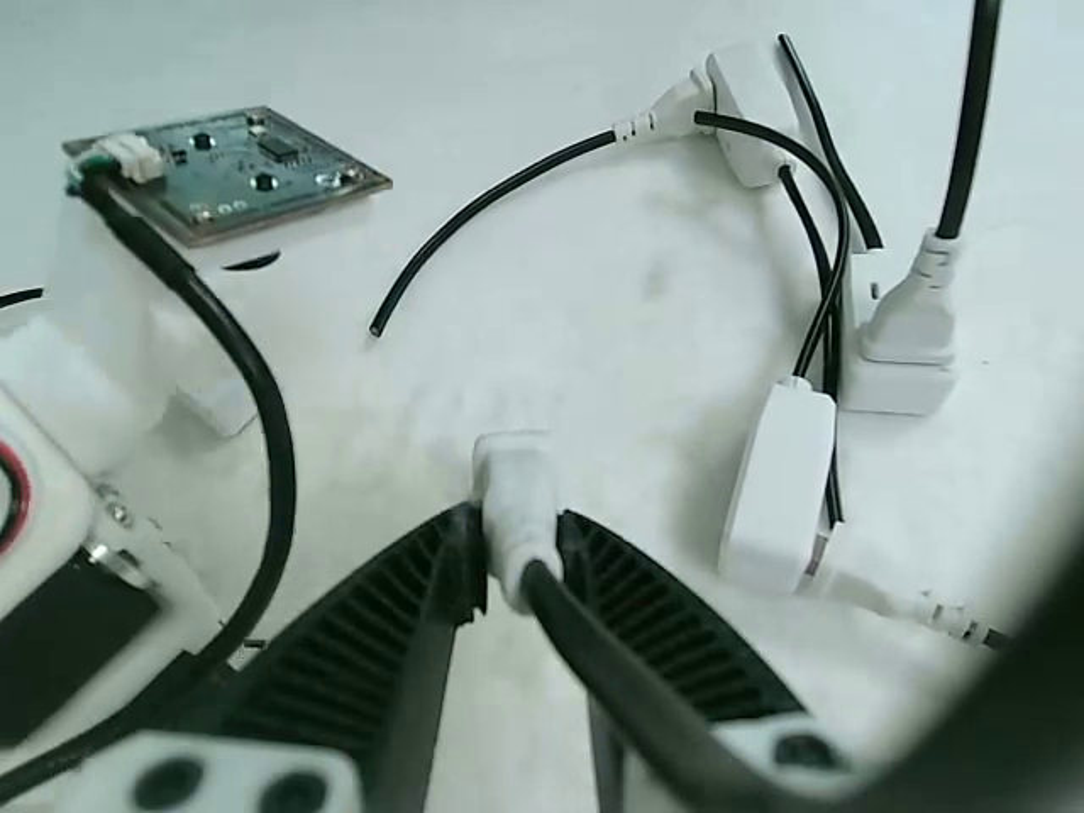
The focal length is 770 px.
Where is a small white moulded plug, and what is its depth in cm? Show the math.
Pixel: (514, 481)
Endpoints: (483, 528), (556, 516)
Size in the image = sqrt((556 - 483)^2 + (528 - 516)^2) = 74 px
Physical size: about 1.3 cm
Distance = focal length * physical size / size in the image = 770 * 1.3 / 74 = 13.5 cm
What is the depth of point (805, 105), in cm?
29.4
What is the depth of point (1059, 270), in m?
0.242
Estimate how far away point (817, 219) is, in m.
0.267
